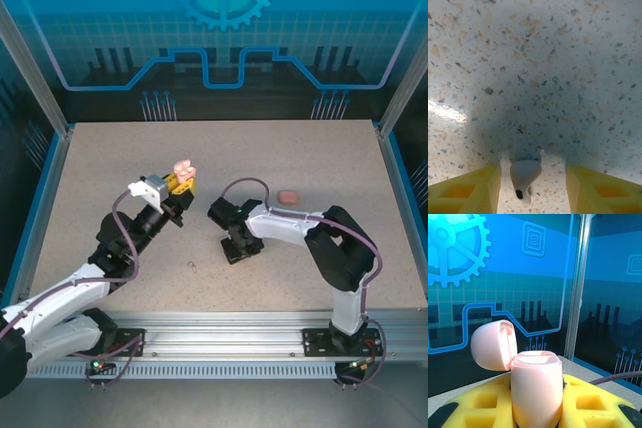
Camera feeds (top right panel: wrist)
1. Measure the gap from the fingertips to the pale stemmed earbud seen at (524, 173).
0.8 cm
